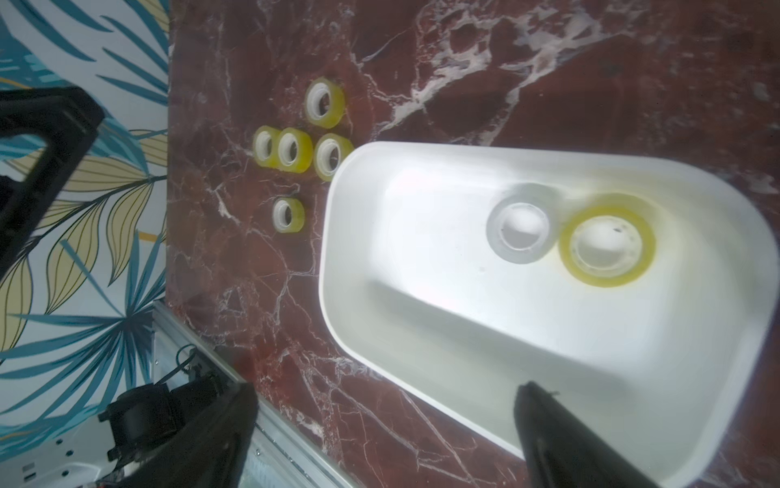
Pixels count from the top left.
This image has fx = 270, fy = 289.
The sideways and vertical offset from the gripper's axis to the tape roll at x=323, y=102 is 7 cm left and 8 cm up.
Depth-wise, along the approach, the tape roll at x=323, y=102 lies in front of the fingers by 29 cm.
